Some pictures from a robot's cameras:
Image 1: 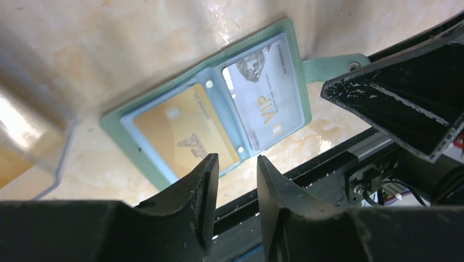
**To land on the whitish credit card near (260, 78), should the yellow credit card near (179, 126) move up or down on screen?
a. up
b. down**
a

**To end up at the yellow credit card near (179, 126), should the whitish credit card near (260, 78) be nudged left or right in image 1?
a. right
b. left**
b

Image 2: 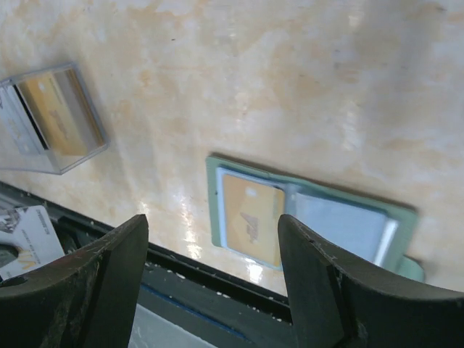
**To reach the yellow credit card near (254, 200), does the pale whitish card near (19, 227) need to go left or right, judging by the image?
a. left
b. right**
b

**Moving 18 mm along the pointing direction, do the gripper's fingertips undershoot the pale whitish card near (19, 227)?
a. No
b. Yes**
b

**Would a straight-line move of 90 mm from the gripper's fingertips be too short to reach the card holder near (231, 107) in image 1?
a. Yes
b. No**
b

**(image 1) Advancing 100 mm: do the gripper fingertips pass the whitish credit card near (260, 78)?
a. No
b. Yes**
b

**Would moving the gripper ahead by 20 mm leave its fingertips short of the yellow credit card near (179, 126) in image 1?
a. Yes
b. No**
a

